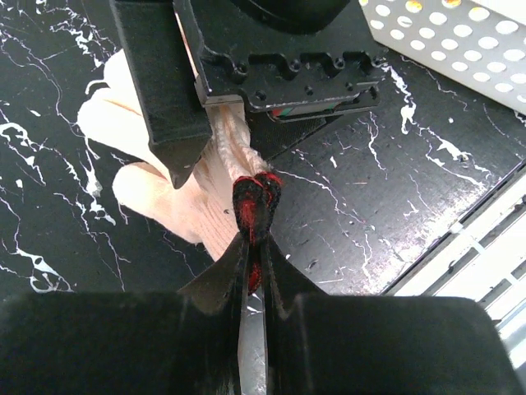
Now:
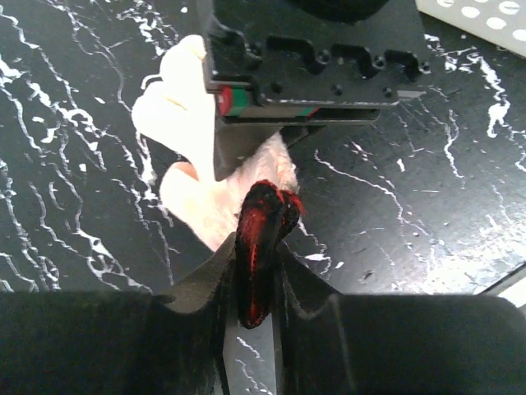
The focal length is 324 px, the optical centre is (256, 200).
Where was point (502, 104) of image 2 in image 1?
[410, 106]
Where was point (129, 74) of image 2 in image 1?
[66, 86]
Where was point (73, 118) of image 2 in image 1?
[5, 132]
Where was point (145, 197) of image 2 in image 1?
[91, 208]
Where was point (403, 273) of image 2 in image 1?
[343, 259]
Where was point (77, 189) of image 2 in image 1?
[13, 207]
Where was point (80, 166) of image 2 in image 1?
[17, 182]
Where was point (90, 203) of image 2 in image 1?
[29, 220]
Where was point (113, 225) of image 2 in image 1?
[57, 241]
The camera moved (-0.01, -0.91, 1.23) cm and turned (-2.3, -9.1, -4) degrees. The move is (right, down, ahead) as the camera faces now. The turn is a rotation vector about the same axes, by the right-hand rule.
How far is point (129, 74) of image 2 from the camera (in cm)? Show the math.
Same point in image 1: (66, 86)
Lens distortion: small
With the camera's turn undone = (66, 86) rotated by (2.3, 9.1, 4) degrees = (136, 70)
Parallax in x = 136 - 129 = 7 px, too small to triangulate
Depth by eye ≈ 26.5 cm
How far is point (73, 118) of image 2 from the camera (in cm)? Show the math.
Same point in image 1: (5, 132)
Lens distortion: small
With the camera's turn undone = (5, 132) rotated by (2.3, 9.1, 4) degrees = (82, 112)
Parallax in x = 82 - 73 = 9 px, too small to triangulate
Depth by eye ≈ 28.1 cm
